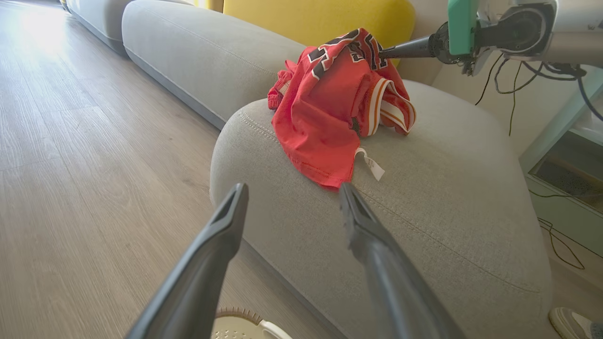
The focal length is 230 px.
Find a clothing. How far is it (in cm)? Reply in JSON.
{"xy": [325, 113], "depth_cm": 33.6}
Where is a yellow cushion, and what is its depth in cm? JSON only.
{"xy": [320, 14], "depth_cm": 110.1}
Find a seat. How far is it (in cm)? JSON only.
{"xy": [424, 197], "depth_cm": 31.9}
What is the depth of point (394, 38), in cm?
103.7
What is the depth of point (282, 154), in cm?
36.3
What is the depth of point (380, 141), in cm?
39.0
